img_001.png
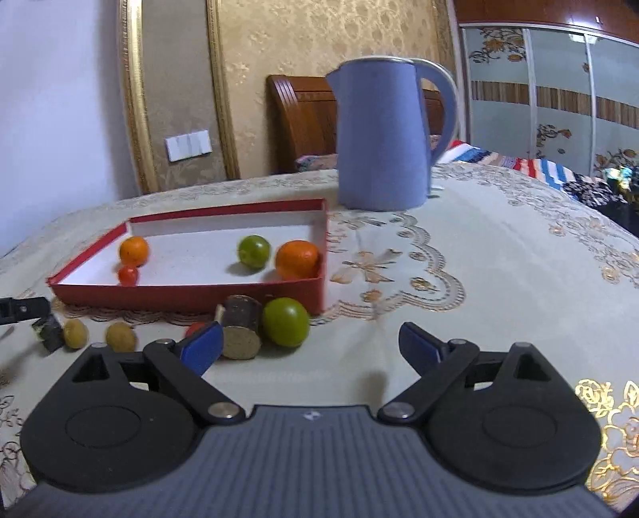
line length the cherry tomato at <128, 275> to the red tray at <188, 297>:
11.2 cm
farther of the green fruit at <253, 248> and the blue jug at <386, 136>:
The blue jug
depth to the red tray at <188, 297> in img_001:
22.8 cm
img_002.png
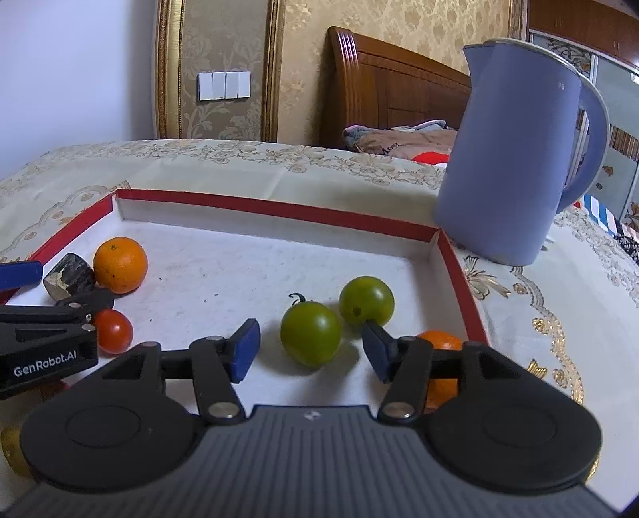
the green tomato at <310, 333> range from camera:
14.5 cm
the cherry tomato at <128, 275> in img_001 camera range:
28.0 cm
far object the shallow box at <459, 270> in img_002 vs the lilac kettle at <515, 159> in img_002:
The lilac kettle
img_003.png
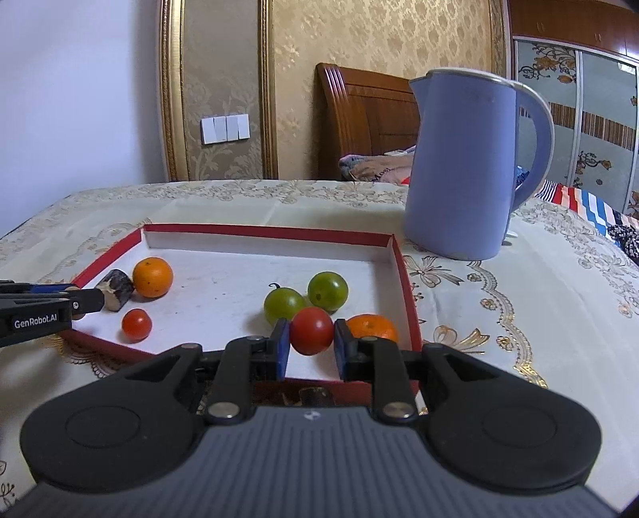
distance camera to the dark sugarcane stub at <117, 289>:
23.8 cm
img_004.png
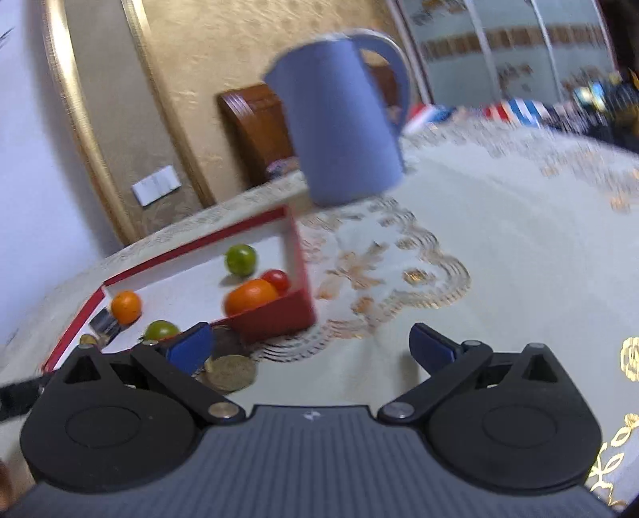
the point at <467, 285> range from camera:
18.7 cm
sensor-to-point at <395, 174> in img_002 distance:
45.1 cm
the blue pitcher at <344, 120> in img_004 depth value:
35.5 cm
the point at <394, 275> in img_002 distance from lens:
23.1 cm
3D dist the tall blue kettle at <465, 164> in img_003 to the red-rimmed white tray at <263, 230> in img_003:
24.5 cm
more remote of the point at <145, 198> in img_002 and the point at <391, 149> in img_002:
The point at <391, 149> in img_002
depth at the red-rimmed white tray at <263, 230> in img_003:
33.0 cm
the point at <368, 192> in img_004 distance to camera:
38.8 cm
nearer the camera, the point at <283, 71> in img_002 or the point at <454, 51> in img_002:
The point at <283, 71> in img_002
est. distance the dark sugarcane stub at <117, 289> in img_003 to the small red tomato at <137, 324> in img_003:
5.5 cm
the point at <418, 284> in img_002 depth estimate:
22.4 cm
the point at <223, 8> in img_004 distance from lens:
107.8 cm
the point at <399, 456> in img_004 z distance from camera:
4.3 cm
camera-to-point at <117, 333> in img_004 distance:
29.2 cm
